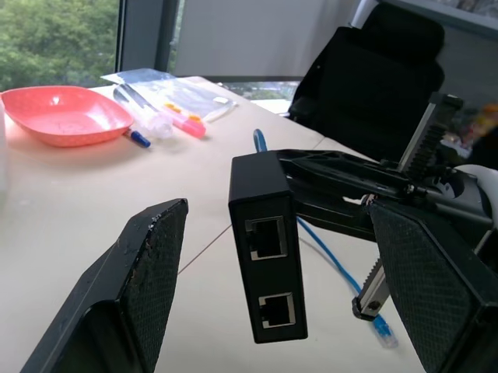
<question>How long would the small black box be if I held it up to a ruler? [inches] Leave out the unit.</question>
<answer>2.6</answer>
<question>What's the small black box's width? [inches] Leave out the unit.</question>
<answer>0.8</answer>
